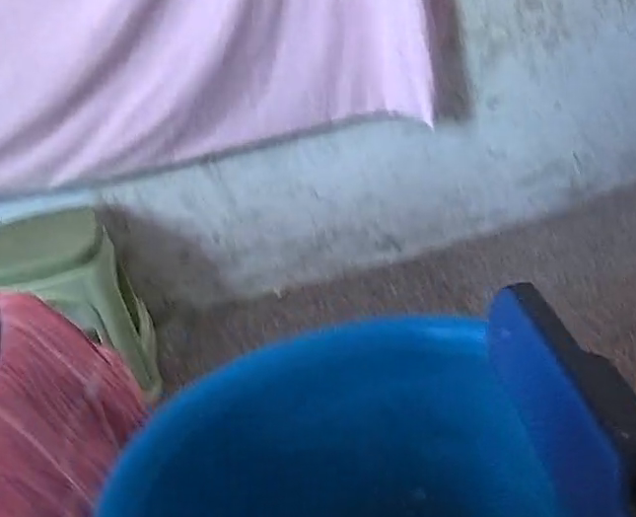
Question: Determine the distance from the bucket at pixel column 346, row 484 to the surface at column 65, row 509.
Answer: Around 0.190 meters

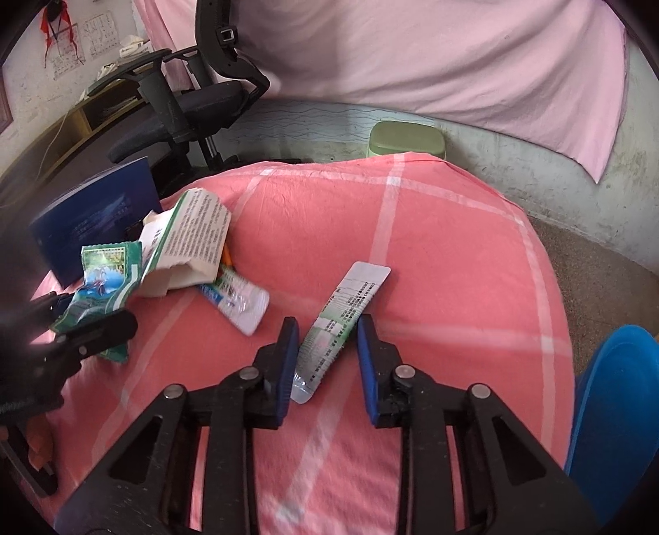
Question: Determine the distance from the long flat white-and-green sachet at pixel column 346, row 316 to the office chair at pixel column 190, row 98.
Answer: Around 0.825 meters

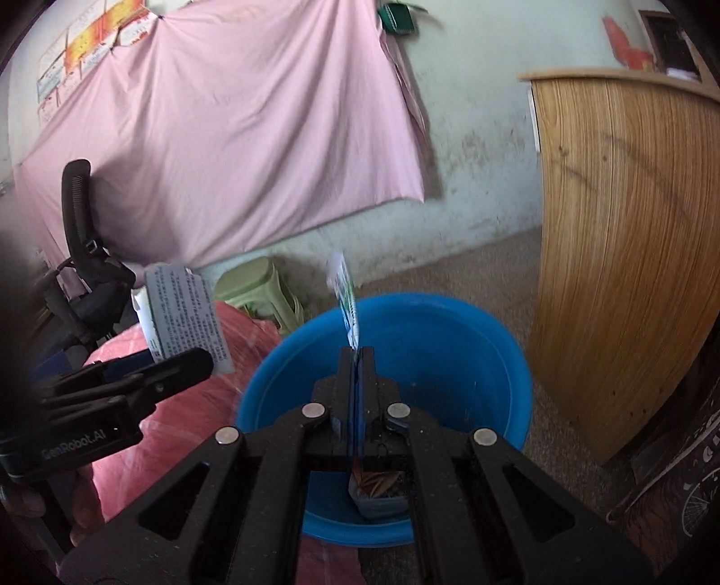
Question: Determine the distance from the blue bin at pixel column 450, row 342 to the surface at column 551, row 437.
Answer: Around 0.520 meters

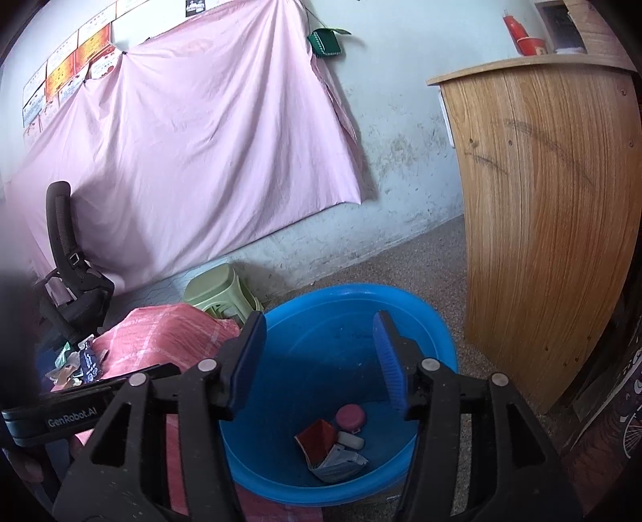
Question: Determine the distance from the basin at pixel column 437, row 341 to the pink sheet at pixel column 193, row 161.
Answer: Around 1.011 meters

